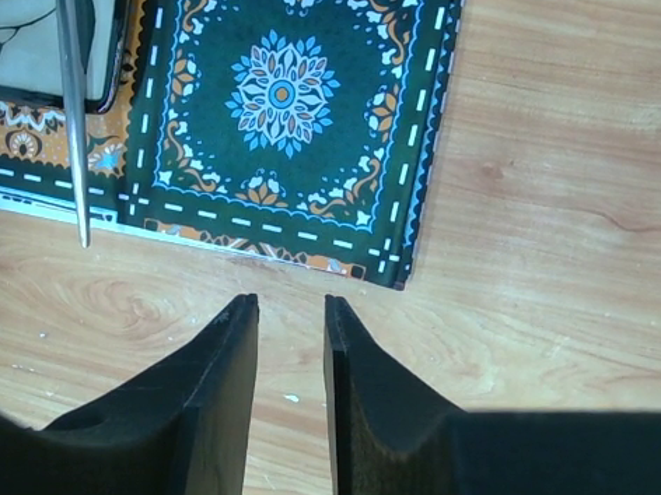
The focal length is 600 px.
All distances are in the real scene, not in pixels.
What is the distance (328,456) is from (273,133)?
158 mm

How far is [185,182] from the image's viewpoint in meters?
0.273

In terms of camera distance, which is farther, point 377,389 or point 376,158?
point 376,158

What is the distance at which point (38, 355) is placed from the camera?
1.013 ft

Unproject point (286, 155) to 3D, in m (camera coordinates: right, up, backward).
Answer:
(-0.019, 0.040, -0.262)

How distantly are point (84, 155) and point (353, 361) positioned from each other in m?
0.204

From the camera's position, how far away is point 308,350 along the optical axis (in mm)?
285

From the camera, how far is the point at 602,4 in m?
0.234

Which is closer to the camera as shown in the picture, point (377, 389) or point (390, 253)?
point (377, 389)

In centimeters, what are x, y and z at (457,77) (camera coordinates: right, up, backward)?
(5.2, 7.0, -24.8)

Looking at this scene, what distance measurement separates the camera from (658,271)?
254mm

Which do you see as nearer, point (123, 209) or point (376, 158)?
point (376, 158)

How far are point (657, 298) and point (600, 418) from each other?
0.832 ft

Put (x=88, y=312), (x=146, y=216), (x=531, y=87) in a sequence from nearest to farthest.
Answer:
(x=531, y=87) → (x=146, y=216) → (x=88, y=312)

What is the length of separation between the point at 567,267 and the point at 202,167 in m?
0.165

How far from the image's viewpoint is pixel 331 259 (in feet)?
0.873

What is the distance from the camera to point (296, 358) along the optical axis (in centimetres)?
28.7

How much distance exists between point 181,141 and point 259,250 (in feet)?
0.199

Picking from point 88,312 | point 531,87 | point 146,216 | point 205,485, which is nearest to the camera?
point 205,485

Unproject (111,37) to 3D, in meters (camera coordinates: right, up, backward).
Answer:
(-0.091, 0.088, -0.245)

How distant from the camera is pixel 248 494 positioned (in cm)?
30.7

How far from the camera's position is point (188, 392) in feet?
0.282

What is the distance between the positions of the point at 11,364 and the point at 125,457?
1.007ft
